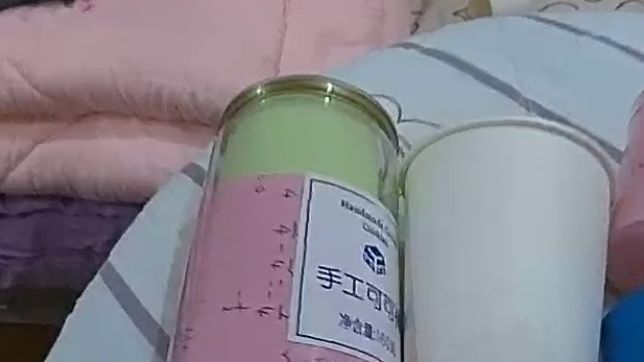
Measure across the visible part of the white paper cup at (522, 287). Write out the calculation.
Real span ≈ 5.8 cm
Edge pixels: (404, 278), (603, 294)
Span in pixels = √((603 − 404)² + (294 − 278)²) = 200 px
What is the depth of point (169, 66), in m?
0.625
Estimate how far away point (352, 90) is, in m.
0.220
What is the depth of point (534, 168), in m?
0.186
